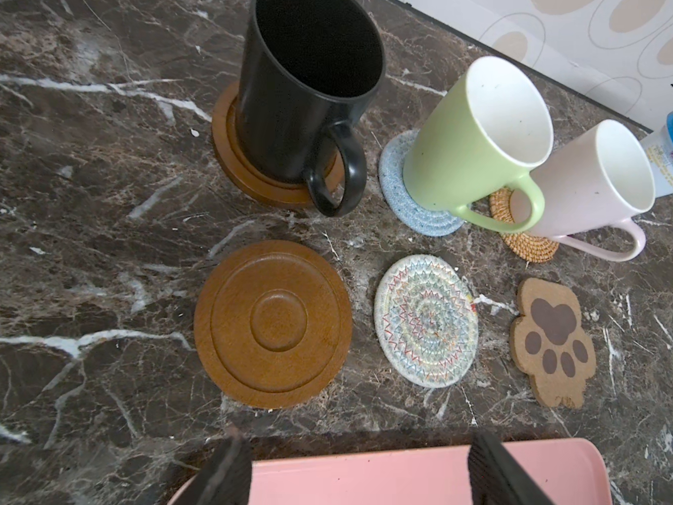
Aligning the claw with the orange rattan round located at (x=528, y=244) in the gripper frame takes 18.5 centimeters right and 6.2 centimeters down.
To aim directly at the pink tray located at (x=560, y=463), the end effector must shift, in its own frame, down.
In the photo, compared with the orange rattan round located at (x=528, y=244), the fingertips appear lower.
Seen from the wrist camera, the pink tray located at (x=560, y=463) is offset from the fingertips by 18.8 centimeters right.
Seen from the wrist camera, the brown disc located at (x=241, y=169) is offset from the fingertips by 8.7 centimeters left.
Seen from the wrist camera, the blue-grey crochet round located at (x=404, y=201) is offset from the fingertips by 4.2 centimeters right.
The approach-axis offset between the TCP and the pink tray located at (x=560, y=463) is 14.1 centimeters.
